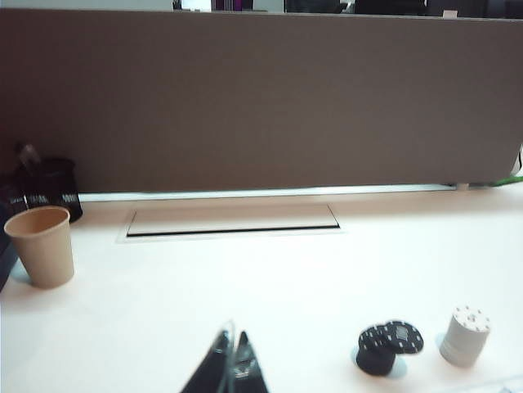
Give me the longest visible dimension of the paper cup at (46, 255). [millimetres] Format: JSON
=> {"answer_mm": 107}
